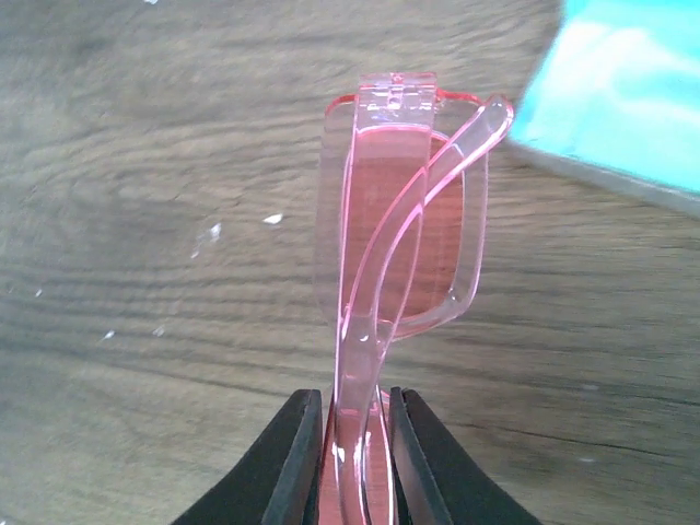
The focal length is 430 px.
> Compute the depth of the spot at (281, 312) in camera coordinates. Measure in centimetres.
Somewhere near 22.1 cm.
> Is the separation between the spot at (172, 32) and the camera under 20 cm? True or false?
false
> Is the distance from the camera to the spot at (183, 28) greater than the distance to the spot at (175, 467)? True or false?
true
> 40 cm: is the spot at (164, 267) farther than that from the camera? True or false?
false
